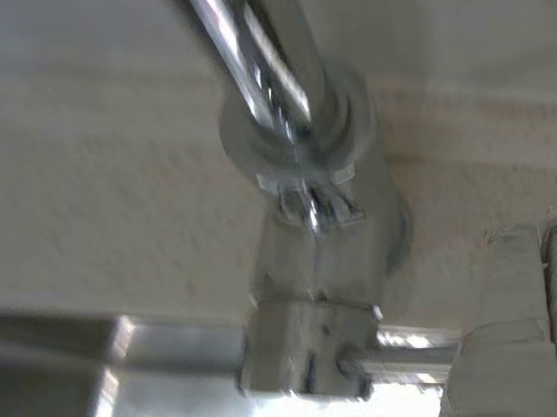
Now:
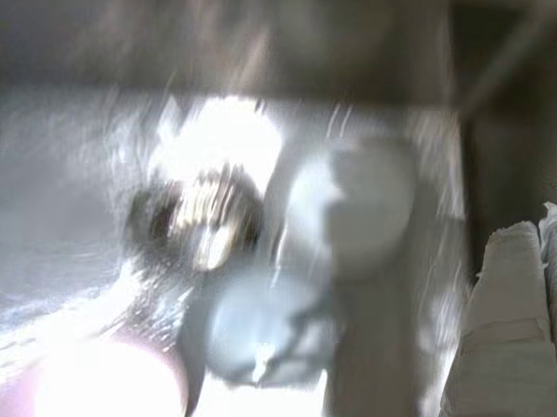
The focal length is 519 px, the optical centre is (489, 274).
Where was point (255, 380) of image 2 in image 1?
out of view
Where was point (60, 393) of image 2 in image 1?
out of view
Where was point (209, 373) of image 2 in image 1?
out of view
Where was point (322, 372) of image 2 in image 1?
out of view
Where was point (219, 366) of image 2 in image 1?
out of view
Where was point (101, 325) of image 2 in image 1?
out of view
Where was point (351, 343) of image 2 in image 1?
out of view
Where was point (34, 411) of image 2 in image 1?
out of view
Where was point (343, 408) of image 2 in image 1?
out of view
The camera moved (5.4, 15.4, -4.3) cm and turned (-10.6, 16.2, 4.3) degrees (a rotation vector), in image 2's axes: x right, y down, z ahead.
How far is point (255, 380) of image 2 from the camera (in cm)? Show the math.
Match in image 1: out of view, so can't triangulate
Depth by eye ~ 44.9 cm
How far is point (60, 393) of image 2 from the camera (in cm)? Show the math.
Match in image 1: out of view, so can't triangulate
Depth by eye ~ 39.6 cm
